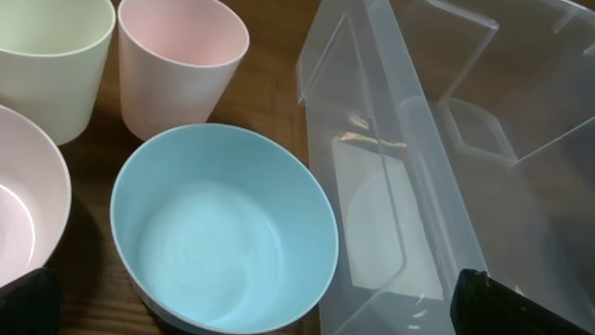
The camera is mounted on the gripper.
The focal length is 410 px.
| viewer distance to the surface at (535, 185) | 416 millimeters |
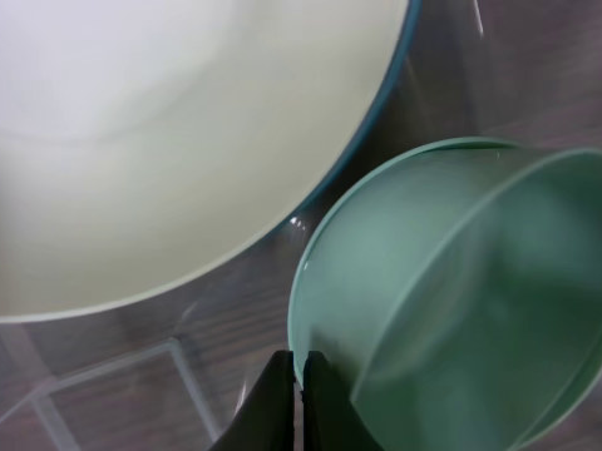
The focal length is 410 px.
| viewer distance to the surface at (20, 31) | 144 millimeters |
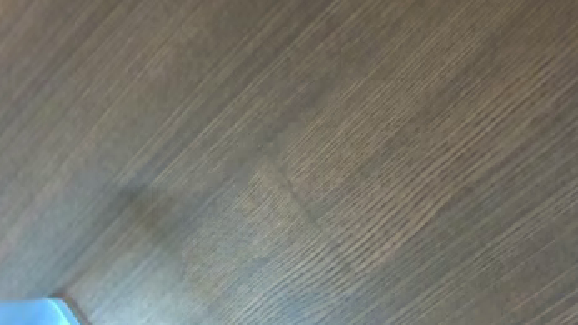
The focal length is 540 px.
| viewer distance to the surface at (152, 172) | 392 millimeters |
